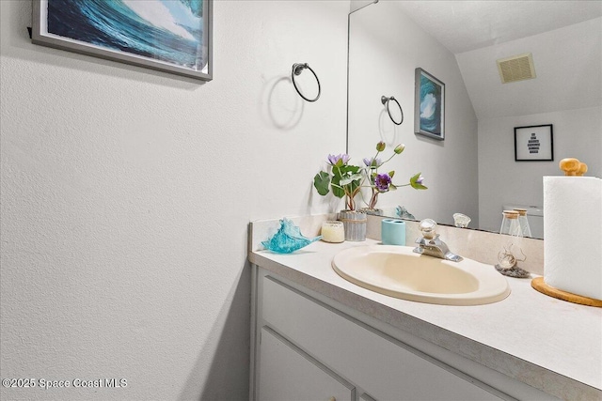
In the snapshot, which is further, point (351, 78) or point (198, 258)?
point (351, 78)

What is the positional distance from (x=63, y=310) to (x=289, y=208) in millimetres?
762

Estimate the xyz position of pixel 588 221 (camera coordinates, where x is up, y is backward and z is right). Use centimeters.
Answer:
(-5, -65, 64)

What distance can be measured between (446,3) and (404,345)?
3.97 ft

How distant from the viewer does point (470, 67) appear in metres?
1.05

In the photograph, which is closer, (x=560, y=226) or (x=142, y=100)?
(x=560, y=226)

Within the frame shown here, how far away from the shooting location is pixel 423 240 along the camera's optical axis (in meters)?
1.01

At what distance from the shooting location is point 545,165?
2.92ft

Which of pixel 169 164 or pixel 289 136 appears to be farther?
pixel 289 136

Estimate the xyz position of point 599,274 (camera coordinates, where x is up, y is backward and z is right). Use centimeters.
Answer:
(-16, -64, 65)

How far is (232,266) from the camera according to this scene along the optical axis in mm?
1059

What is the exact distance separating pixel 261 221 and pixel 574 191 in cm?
89

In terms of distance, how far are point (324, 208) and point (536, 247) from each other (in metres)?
0.76

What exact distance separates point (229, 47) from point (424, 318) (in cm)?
101

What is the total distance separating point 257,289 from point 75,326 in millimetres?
536

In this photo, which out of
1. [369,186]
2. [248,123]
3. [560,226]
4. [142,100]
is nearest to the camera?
[560,226]

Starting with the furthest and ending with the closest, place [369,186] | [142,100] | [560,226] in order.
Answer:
[369,186], [142,100], [560,226]

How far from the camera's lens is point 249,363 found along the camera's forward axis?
3.67ft

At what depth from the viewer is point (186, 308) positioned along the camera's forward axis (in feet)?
3.14

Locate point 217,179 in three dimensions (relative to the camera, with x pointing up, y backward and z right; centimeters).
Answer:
(7, -100, -29)

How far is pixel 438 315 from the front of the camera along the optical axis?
0.60 meters

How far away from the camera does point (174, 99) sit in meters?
0.92

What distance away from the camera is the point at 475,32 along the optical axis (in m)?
1.03
